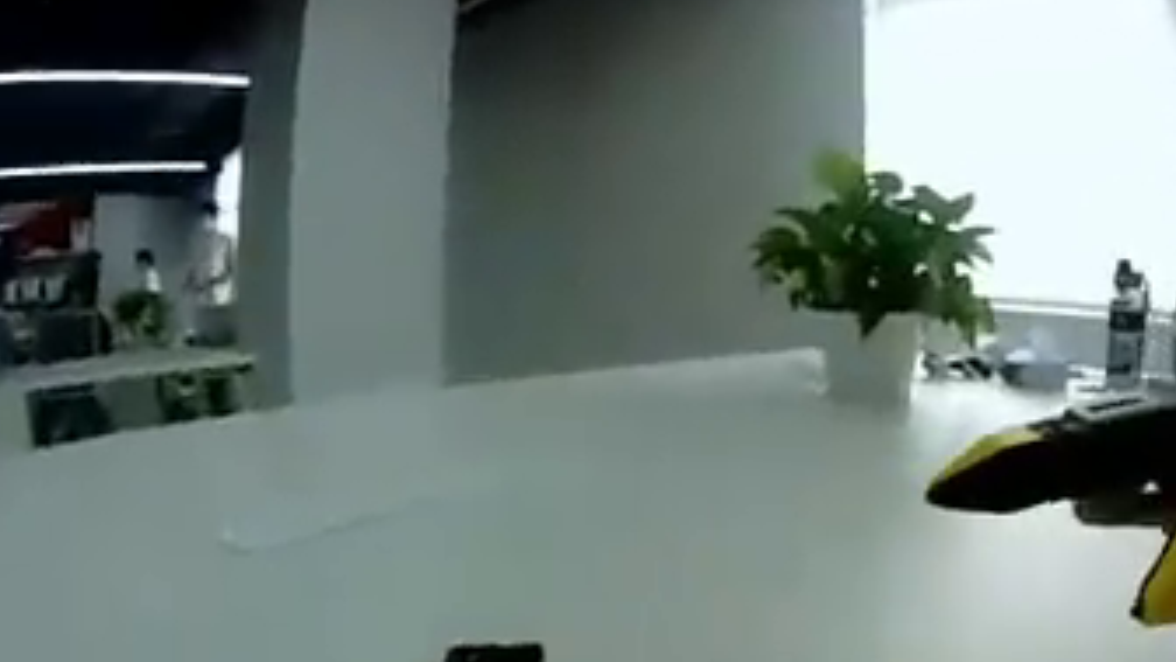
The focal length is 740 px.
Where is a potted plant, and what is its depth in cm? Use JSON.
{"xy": [880, 257], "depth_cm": 101.3}
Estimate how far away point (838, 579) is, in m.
0.403
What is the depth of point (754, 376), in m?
1.319
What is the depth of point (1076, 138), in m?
2.090
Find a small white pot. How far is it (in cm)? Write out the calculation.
Location: (873, 369)
Opposite edges: (824, 362), (915, 362)
Apparent size = 915 − 824 = 91 px
Actual size ≈ 13.4 cm
Depth = focal length × actual size / apparent size = 740 × 13.4 / 91 = 109.0 cm
